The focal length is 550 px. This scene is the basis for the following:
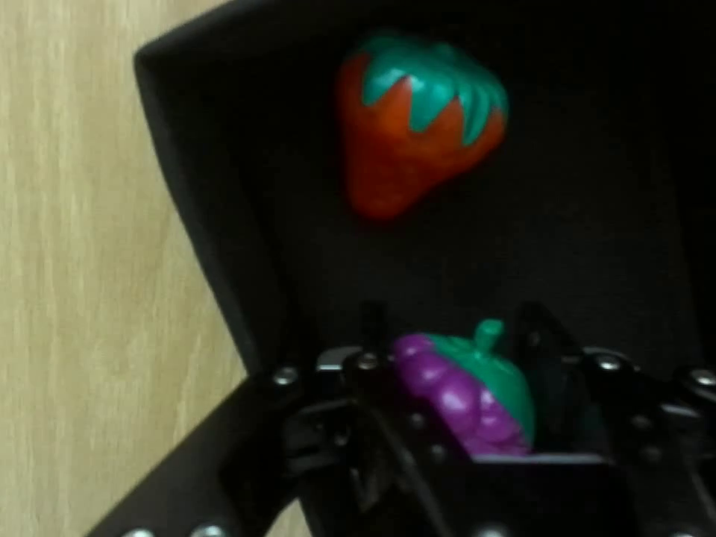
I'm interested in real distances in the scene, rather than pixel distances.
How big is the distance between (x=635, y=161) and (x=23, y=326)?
210mm

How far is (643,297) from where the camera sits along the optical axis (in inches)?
7.16

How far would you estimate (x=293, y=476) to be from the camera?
11.8 centimetres

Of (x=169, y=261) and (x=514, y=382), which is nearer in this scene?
(x=514, y=382)

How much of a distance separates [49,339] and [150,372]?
0.036 m

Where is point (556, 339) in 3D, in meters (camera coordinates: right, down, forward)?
(0.051, 0.018, 0.141)

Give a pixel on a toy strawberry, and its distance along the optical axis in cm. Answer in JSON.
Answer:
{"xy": [418, 130], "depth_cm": 13.9}

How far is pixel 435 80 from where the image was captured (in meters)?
0.136

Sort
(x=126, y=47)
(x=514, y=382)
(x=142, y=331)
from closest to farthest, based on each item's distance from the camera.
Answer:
(x=514, y=382), (x=126, y=47), (x=142, y=331)

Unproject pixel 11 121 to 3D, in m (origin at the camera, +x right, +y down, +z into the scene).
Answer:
(-0.109, -0.046, 0.173)

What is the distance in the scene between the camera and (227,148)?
0.163 metres

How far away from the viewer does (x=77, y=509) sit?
0.207m

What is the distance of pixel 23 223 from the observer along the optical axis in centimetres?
18.1

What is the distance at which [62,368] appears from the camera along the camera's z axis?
193mm

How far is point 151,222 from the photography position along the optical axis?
0.596 ft

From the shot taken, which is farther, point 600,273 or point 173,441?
point 173,441

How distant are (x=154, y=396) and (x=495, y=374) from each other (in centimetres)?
12.3
